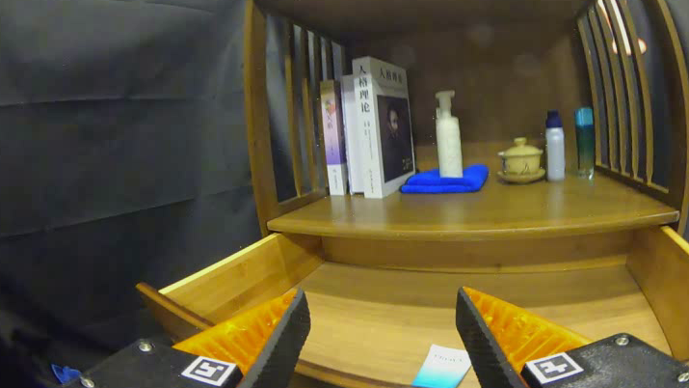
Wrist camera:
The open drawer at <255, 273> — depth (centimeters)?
39.0
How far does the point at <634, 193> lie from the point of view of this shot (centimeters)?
29.5
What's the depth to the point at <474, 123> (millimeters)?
590
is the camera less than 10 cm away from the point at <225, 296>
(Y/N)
N
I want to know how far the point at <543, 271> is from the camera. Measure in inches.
15.0
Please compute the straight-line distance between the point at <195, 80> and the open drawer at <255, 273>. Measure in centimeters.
82.8
